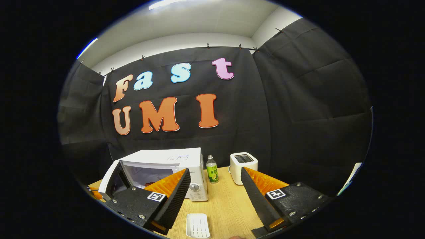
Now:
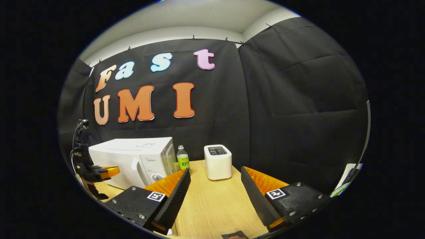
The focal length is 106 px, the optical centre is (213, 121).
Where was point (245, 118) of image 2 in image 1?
[266, 125]
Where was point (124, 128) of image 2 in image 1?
[148, 138]
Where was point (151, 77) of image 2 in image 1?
[172, 88]
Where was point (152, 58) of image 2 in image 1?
[171, 68]
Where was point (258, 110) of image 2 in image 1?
[277, 117]
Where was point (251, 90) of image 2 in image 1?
[270, 97]
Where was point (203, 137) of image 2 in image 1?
[228, 146]
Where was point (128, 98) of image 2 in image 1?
[151, 110]
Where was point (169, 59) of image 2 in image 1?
[188, 70]
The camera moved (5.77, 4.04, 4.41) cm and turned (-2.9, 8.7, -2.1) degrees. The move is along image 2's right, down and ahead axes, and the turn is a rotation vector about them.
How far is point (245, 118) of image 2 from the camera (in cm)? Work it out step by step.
In image 1: (266, 125)
Lens distortion: too large to triangulate
Depth ~ 86.8 cm
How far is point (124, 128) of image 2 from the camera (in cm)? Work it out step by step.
In image 1: (148, 138)
Lens distortion: too large to triangulate
Depth ~ 63.4 cm
